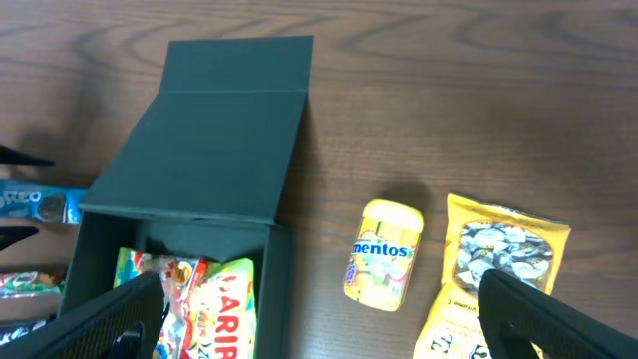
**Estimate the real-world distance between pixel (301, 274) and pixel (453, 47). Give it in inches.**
approx. 12.2 in

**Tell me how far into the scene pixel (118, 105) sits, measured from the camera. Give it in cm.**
approx. 43.3 cm

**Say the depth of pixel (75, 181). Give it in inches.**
approx. 16.4 in

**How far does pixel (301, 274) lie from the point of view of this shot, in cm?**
approx. 34.5 cm

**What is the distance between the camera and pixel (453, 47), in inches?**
approx. 14.7 in

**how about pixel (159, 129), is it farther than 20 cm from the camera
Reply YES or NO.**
YES

